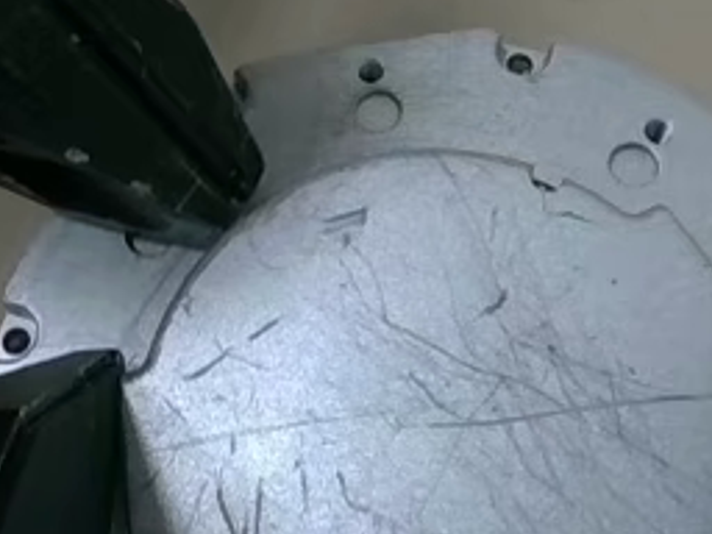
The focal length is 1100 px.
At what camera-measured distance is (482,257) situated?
10.2cm

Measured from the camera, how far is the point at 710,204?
106mm

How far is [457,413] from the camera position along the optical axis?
0.321ft

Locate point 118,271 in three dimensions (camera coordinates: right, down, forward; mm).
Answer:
(-23, 0, 104)

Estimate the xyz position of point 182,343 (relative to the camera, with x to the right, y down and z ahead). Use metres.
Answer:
(-0.016, 0.007, 0.100)

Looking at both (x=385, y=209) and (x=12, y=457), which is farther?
(x=385, y=209)

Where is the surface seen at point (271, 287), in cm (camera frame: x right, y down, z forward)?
(-0.8, 0.2, 10.2)

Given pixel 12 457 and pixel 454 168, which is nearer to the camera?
pixel 12 457

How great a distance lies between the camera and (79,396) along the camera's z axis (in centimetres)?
8.9

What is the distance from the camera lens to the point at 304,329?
0.100m

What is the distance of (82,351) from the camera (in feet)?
0.328

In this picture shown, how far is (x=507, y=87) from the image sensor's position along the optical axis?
10.8 centimetres

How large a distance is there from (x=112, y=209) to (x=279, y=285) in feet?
0.056

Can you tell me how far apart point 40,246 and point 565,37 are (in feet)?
0.265

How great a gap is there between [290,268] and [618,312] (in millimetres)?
30

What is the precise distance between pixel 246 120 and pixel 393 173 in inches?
0.62

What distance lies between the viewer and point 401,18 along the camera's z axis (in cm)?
15.2

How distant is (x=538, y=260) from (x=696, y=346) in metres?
0.016

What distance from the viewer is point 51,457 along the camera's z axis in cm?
8.1

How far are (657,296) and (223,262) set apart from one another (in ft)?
0.132
